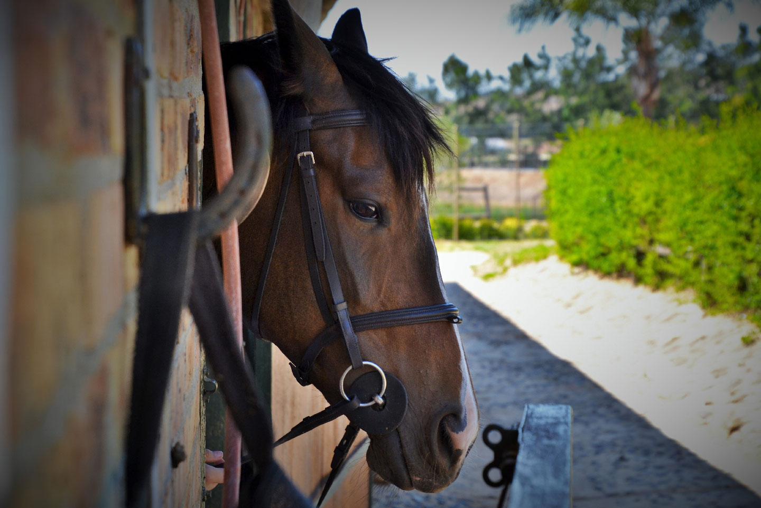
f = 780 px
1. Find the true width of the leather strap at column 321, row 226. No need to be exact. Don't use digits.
two centimetres
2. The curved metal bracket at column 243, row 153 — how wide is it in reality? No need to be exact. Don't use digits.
eleven centimetres
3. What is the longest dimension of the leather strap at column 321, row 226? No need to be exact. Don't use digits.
thirty-eight centimetres
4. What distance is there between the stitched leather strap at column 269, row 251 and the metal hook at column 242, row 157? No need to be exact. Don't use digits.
fifty-two centimetres
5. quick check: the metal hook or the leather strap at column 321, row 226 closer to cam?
the metal hook
